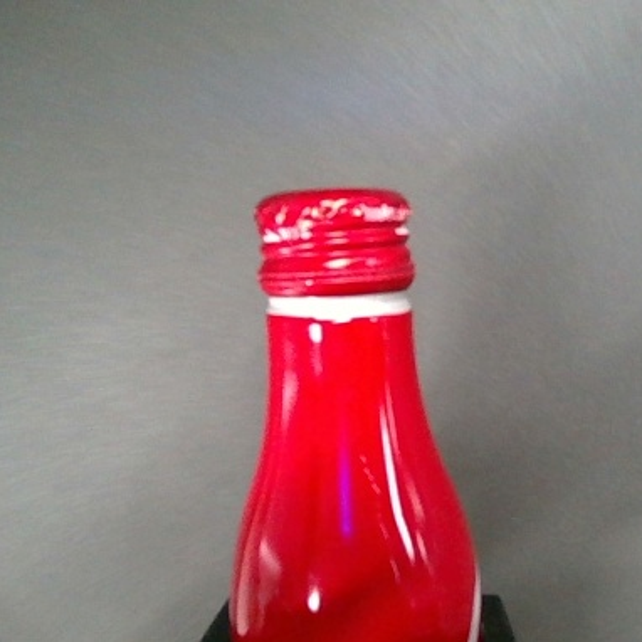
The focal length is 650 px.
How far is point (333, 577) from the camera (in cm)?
11.7
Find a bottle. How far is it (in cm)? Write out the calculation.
Pixel: (353, 604)
Edges: (249, 498), (456, 498)
Size in pixels = 456 - 249 = 207 px
Physical size ≈ 4.0 cm
Distance from the camera = focal length * physical size / size in pixels = 650 * 4.0 / 207 = 12.6 cm
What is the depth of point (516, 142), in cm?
17.3
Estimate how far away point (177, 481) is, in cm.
19.7
